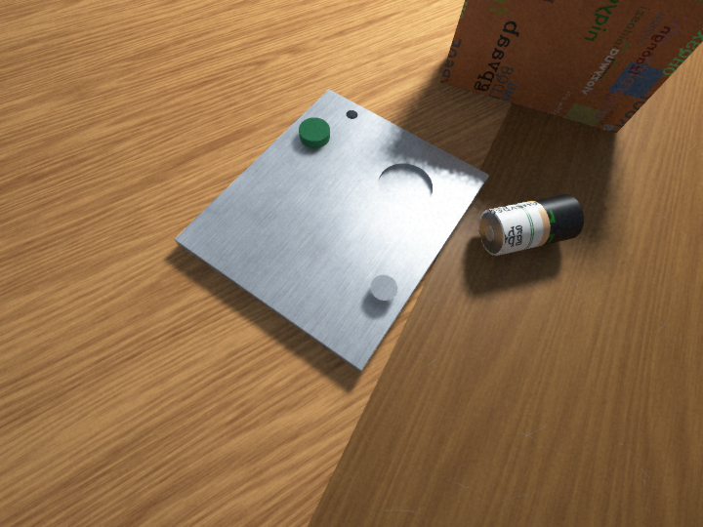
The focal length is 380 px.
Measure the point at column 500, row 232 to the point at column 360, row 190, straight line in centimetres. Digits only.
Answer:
10.4
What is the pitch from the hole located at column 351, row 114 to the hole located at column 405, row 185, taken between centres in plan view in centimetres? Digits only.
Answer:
8.2
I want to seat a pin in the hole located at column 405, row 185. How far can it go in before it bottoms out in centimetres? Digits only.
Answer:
0.4
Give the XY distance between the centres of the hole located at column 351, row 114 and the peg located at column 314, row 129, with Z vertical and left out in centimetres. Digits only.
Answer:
3.9
